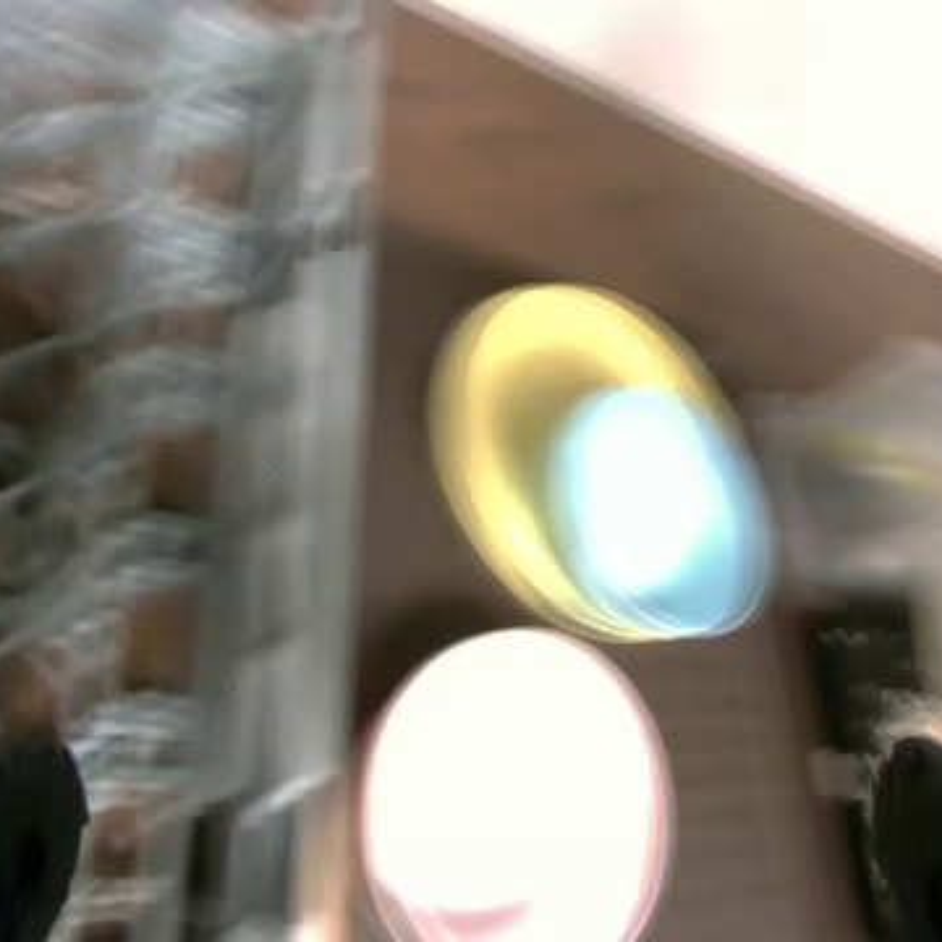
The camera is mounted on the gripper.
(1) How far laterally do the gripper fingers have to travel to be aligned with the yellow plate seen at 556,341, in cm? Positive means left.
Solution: -4.1
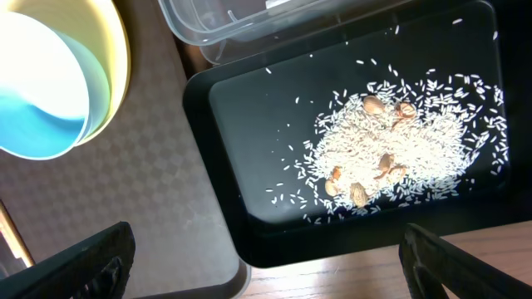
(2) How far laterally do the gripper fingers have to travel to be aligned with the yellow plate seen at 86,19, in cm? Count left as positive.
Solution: 16.4
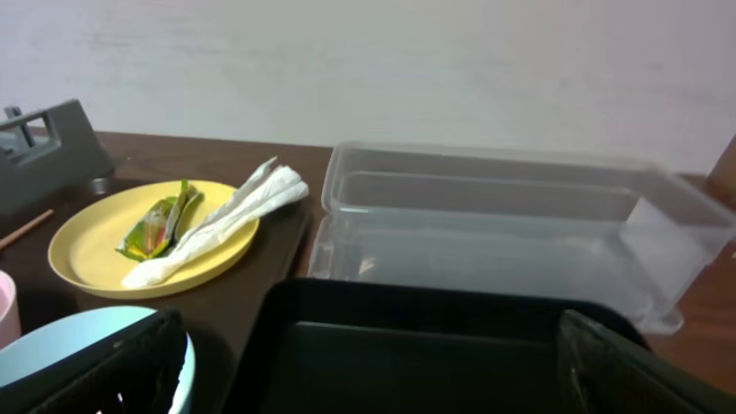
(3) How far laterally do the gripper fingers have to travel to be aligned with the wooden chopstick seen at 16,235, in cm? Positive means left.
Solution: 34.4
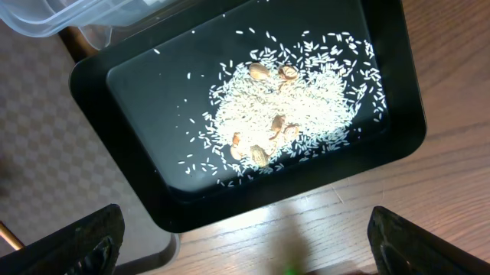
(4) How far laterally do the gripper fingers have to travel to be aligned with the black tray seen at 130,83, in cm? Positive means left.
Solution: 11.2
